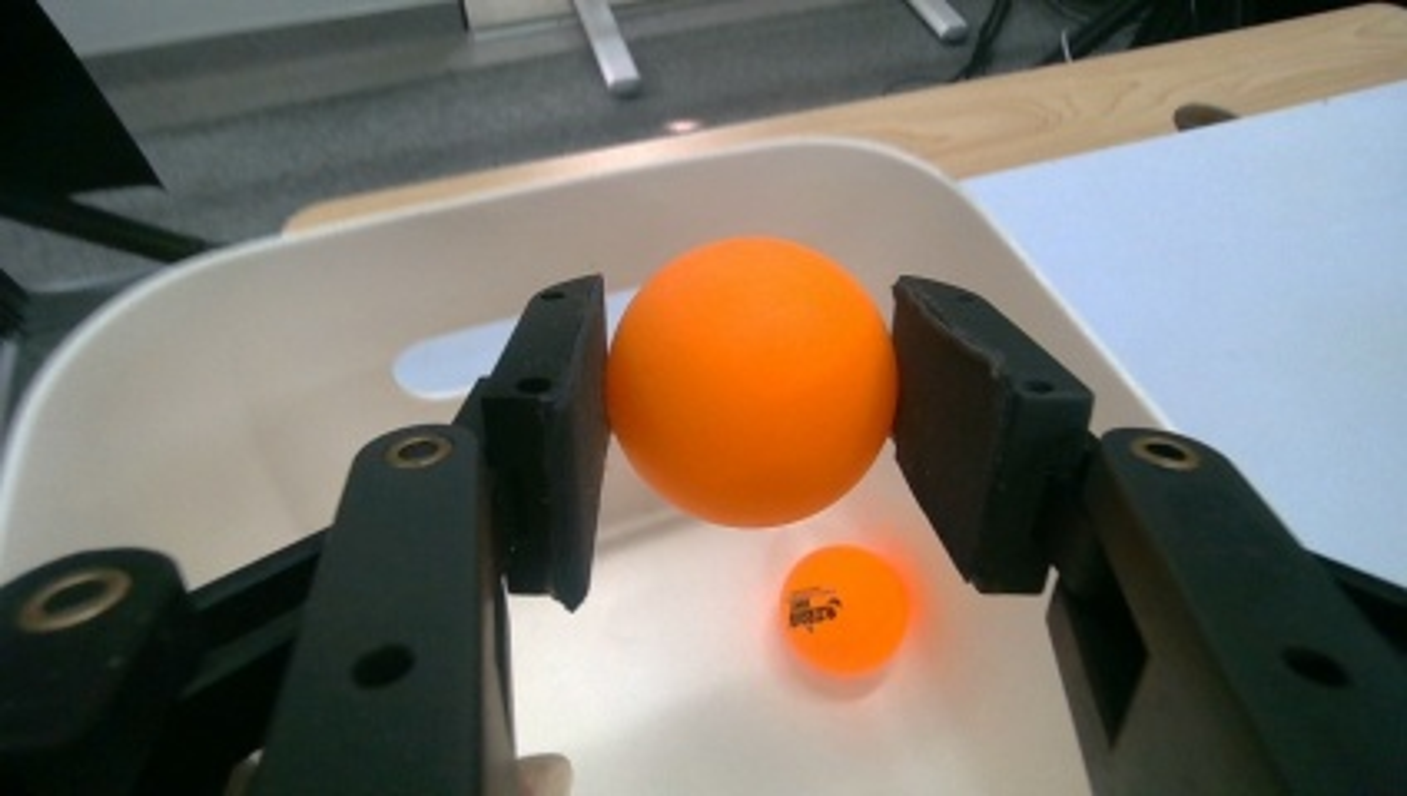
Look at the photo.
| the smaller-looking orange ball at [847, 608] est. width | 4 cm |
